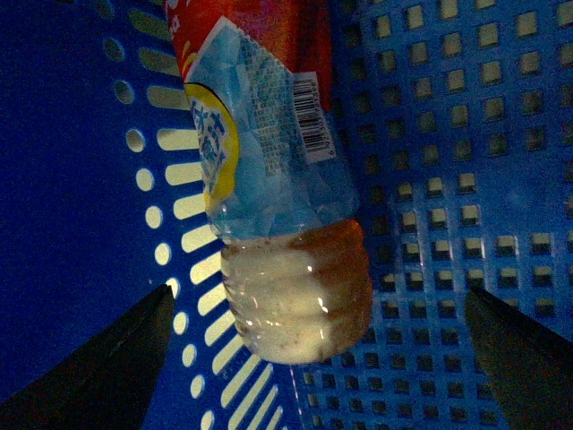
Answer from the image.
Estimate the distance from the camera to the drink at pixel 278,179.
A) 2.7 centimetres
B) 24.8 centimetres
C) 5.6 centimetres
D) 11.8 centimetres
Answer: D) 11.8 centimetres
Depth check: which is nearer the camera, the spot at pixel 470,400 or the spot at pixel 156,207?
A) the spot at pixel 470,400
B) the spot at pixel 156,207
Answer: B) the spot at pixel 156,207
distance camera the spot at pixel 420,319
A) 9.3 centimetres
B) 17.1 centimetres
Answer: B) 17.1 centimetres
